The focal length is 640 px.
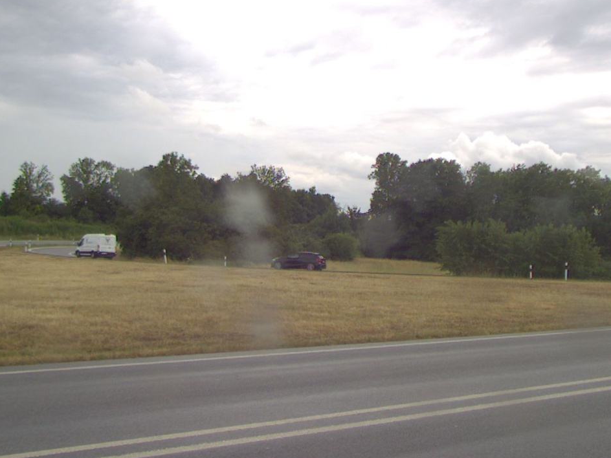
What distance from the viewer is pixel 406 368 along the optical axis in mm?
8587

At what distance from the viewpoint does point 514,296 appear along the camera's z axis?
2194cm

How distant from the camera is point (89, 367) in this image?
8.10m

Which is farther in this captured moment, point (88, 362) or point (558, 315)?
point (558, 315)

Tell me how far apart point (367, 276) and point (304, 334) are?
20125mm

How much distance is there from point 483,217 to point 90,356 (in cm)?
5843

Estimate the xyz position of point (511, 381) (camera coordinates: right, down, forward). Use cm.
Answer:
(250, 178, 778)

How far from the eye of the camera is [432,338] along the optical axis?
37.8ft

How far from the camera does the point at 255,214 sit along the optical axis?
237ft

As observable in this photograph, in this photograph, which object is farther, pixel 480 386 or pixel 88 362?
pixel 88 362

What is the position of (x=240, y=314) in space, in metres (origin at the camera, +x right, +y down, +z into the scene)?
(-1.52, 1.91, 14.61)

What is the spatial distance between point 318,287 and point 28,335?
43.3 ft

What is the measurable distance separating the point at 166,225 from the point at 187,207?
329cm

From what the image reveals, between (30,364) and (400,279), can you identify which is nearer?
(30,364)

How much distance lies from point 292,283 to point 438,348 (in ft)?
49.6

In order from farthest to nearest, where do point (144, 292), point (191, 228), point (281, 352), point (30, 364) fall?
point (191, 228)
point (144, 292)
point (281, 352)
point (30, 364)

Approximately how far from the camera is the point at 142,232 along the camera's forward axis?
71185 millimetres

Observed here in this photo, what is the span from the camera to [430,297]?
20361mm

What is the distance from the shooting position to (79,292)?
19059mm

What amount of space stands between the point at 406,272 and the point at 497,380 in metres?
28.4

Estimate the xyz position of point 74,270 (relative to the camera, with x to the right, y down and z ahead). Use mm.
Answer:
(-12042, 2042, 32620)

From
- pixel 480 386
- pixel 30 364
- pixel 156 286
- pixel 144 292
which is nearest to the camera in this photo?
pixel 480 386

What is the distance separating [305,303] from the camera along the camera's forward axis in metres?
17.4
